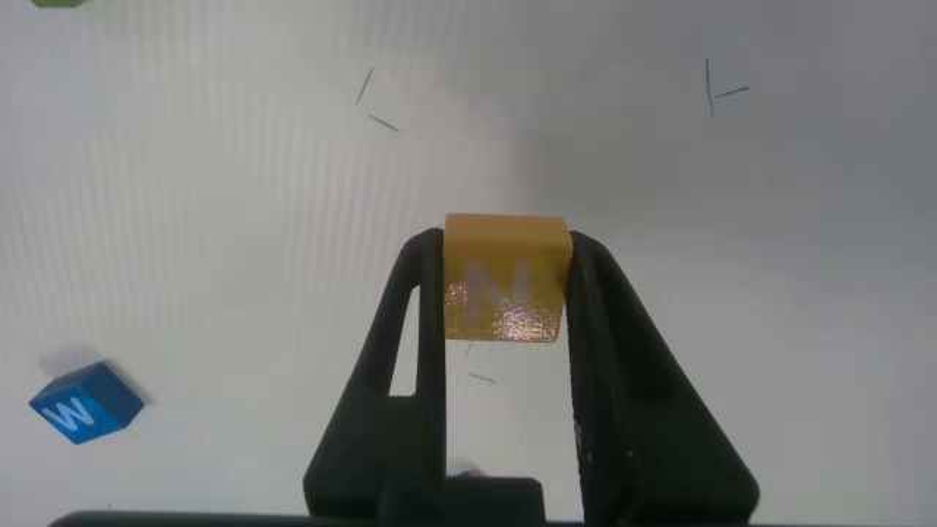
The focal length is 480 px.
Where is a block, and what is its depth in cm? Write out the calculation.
Pixel: (85, 403)
Opposite edges: (60, 431), (116, 375)
Span in the image = sqrt((116 - 60)^2 + (431 - 375)^2) = 79 px
Physical span: about 3.5 cm
Distance from the camera = focal length * physical span / span in the image = 480 * 3.5 / 79 = 21.3 cm
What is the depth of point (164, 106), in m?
0.160
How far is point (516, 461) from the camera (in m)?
0.243
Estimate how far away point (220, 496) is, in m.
0.259
